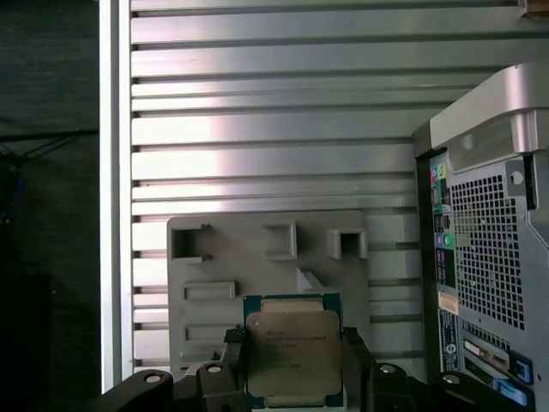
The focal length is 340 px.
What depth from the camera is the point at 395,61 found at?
38.8 centimetres

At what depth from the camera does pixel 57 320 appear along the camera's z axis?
118.0 cm

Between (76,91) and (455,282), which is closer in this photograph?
(455,282)

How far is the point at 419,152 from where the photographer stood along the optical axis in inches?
13.97

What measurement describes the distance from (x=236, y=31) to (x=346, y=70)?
0.135 m

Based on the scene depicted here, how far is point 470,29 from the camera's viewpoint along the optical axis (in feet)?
1.279

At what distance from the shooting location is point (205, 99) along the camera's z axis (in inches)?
15.27

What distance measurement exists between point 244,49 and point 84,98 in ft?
3.598

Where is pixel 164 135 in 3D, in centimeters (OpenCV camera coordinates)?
(-12.3, -8.5, 38.6)

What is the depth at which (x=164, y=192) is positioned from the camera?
0.384 metres

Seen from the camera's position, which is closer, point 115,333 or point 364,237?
point 364,237

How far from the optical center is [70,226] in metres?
1.208

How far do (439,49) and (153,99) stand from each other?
334 mm

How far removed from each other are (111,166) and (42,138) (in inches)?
33.25

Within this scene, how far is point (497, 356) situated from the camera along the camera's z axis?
0.867 ft

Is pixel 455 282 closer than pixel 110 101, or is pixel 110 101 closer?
pixel 455 282

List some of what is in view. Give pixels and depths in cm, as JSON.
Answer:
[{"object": "desk", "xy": [275, 120], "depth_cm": 38.5}, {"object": "cpu", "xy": [294, 342], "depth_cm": 15.2}, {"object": "grey holder", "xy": [223, 257], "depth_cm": 37.2}]

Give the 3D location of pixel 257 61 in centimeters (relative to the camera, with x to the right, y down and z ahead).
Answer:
(-1.7, -17.0, 38.9)
